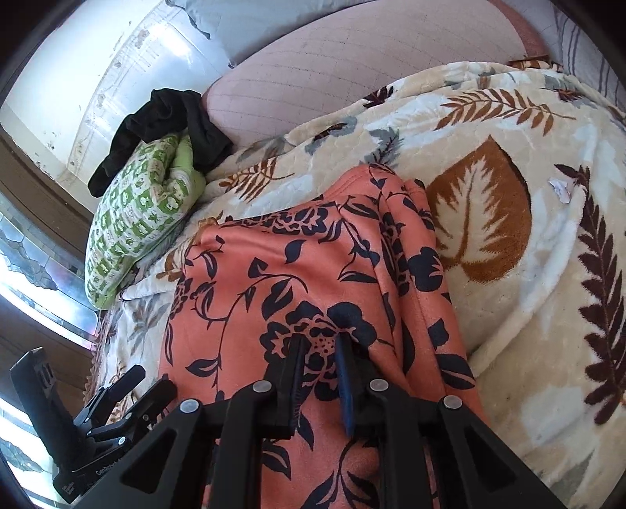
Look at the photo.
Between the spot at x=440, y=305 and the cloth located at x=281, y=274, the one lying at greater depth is the cloth located at x=281, y=274.
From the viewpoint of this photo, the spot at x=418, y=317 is 113mm away.
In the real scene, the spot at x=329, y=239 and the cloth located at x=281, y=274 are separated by 38mm, point to point.
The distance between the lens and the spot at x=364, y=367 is 91mm.
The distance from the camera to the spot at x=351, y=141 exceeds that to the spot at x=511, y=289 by 155mm.
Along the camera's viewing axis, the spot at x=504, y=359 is 103mm out.
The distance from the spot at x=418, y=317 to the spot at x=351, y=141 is 251mm.
